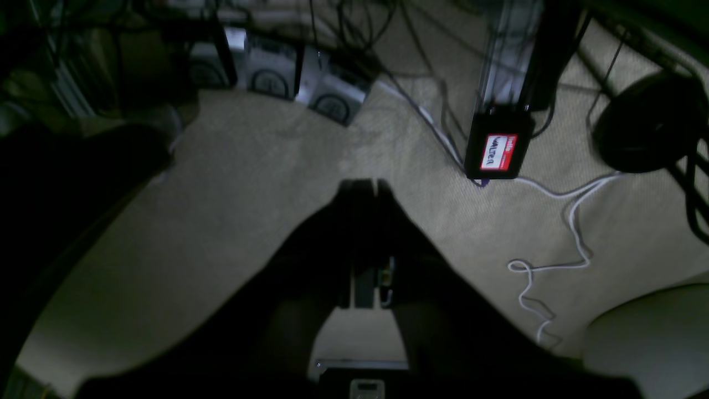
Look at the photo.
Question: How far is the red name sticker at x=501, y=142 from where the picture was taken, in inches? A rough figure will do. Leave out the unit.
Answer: 22

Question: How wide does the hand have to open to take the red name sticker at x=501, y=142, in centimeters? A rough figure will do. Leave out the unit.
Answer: 5

